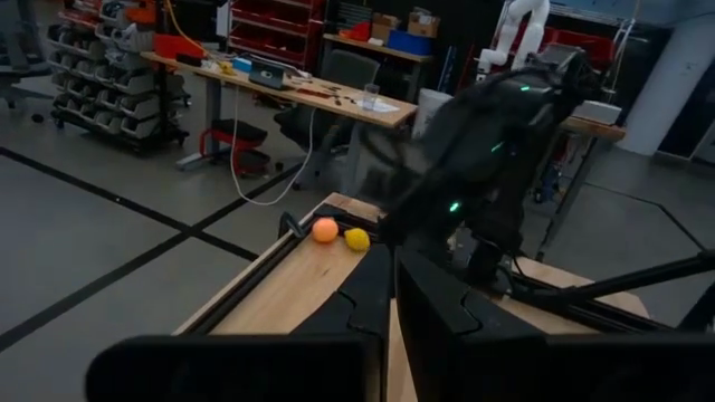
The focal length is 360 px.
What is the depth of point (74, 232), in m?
1.862
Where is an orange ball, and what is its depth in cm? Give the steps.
Position in the image: (325, 230)
Edges: (311, 230), (339, 230)
Size in pixels = 339 - 311 = 28 px
Physical size: about 5.7 cm
Distance = focal length * physical size / size in pixels = 360 * 5.7 / 28 = 73.3 cm
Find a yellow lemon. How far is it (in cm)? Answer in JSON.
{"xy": [356, 239], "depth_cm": 74.9}
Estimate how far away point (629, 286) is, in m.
0.625
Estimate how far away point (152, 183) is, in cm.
245.4
